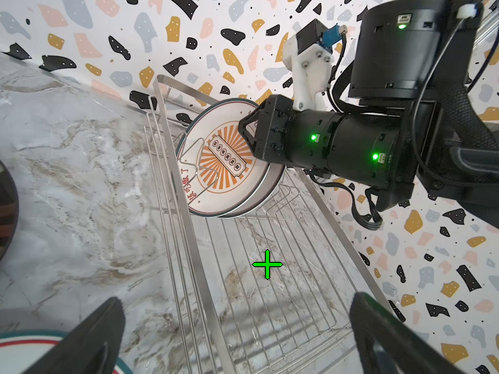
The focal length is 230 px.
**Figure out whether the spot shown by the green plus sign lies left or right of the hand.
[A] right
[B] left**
A

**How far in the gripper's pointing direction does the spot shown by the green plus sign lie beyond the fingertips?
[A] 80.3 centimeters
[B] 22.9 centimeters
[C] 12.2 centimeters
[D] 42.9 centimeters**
B

